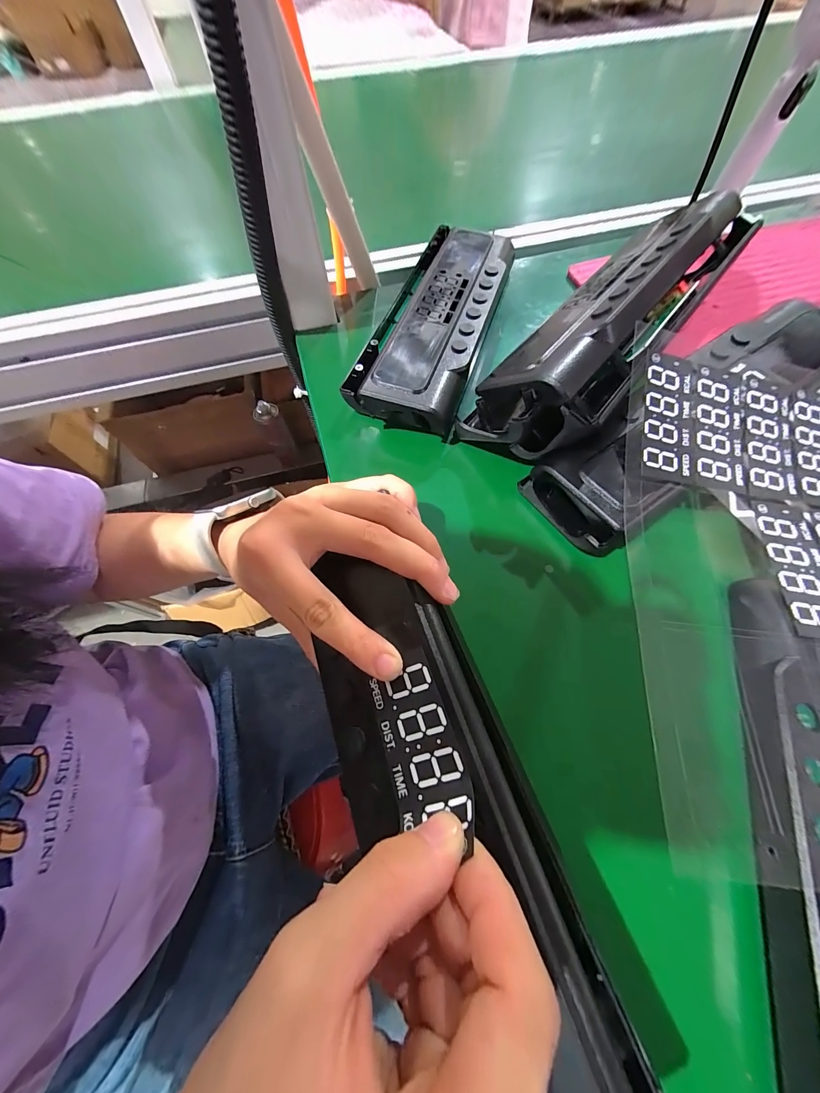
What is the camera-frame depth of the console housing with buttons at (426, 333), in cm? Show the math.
Edges: (463, 228), (390, 426)
True size across the line of sight ≈ 18.0 cm
Size in the image = √((463 - 390)² + (426 - 228)²) = 211 px
Focal length ≈ 340 px
Distance from the camera = focal length · true size / size in the image = 340 · 18.0 / 211 = 29.0 cm
